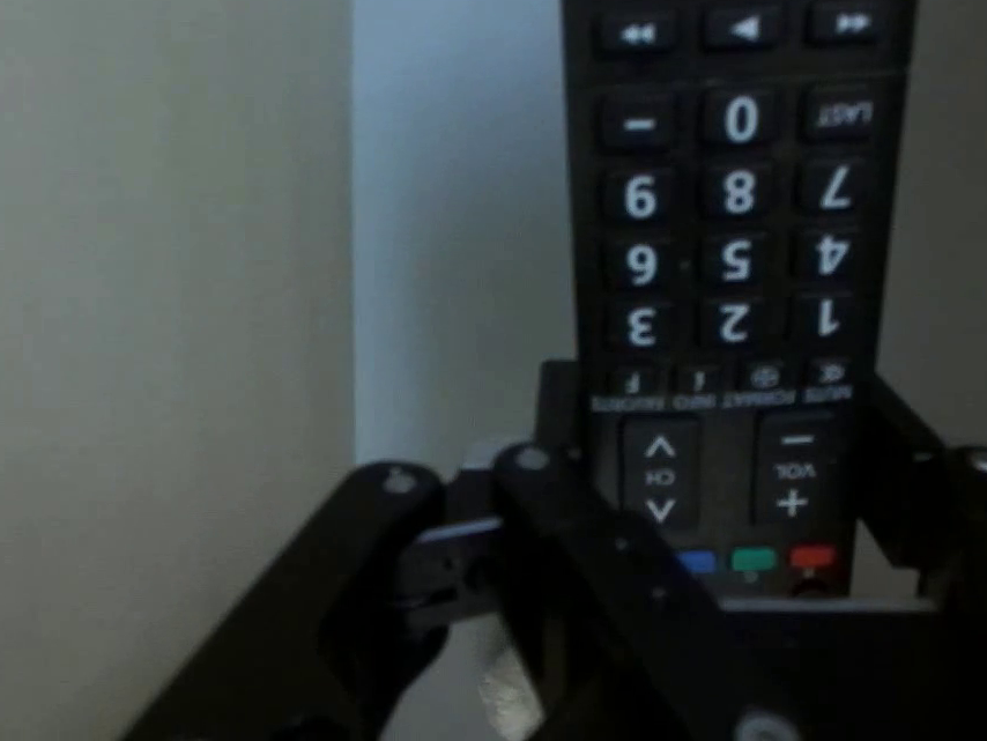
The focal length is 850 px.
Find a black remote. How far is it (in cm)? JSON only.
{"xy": [739, 8], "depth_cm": 11.0}
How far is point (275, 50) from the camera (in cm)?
18.1
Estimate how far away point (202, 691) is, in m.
0.081
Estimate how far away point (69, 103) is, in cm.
12.7
